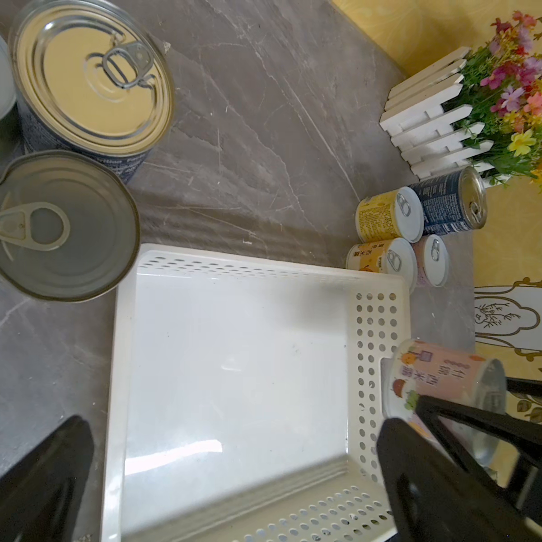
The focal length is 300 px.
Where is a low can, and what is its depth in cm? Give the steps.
Location: (93, 80)
Edge pixels: (17, 91), (174, 91)
Apparent size = 174 − 17 = 157 px
True size ≈ 8.5 cm
Depth = focal length × true size ÷ apparent size = 300 × 8.5 ÷ 157 = 16.2 cm
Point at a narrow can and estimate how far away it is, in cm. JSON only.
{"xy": [451, 194], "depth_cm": 41.9}
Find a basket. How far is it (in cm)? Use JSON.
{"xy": [253, 345], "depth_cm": 33.9}
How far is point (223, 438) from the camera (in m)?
0.309
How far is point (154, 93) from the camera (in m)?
0.187
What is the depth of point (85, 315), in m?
0.253
